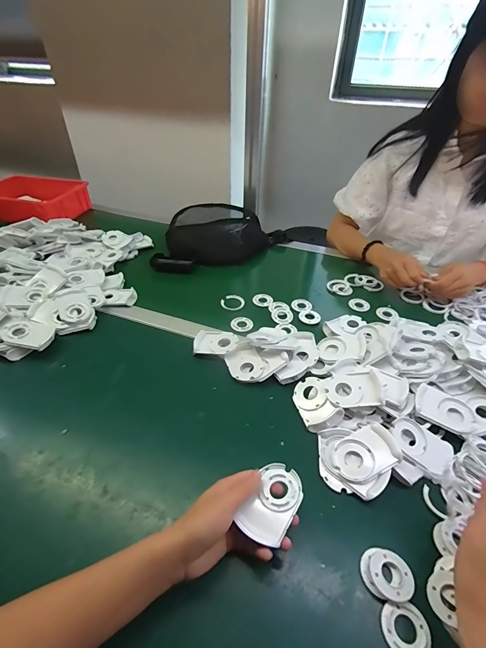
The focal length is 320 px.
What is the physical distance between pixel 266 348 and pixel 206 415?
0.170m

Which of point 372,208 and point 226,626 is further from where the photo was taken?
point 372,208

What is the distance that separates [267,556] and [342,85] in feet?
5.441

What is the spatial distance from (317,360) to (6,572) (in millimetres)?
492

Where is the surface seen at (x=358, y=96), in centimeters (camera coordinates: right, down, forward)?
(50.3, -98.7, 140.5)

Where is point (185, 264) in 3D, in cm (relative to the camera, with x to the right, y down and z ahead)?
(-15.0, -15.4, 83.7)

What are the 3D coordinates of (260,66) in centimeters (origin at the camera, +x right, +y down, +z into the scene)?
(3.8, -56.1, 70.4)

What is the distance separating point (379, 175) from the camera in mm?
836

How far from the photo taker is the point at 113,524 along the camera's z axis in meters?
0.379

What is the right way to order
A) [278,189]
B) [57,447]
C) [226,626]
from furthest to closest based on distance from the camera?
[278,189]
[57,447]
[226,626]

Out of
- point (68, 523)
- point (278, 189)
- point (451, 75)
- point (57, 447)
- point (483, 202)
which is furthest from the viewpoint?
point (278, 189)

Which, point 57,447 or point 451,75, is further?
point 451,75

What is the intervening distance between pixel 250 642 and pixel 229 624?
0.024m

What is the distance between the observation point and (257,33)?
66.1 cm

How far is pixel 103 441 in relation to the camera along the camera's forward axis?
46.2 cm

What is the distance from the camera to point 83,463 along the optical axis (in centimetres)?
43.5

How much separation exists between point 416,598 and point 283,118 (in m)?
1.726

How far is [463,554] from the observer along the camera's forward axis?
297 millimetres

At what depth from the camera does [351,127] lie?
1504mm

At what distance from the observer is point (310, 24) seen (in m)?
1.178

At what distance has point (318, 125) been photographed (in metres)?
1.496

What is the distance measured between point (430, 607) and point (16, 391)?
615 mm

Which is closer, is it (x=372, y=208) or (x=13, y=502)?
(x=13, y=502)
